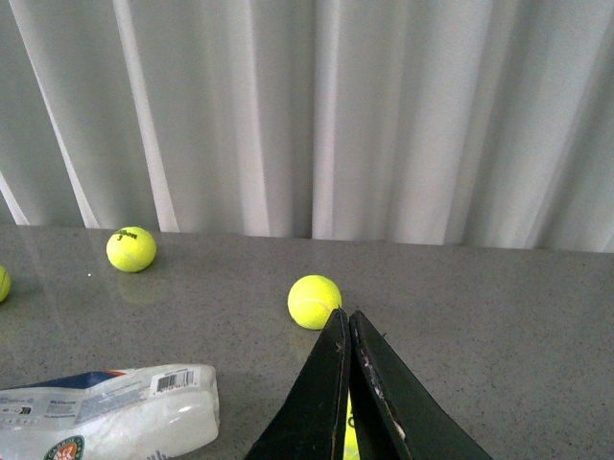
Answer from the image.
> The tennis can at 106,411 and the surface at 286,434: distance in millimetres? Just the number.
322
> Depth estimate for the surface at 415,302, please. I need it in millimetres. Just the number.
540
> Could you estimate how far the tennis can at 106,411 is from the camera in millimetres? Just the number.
314
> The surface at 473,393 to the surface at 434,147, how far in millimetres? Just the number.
355
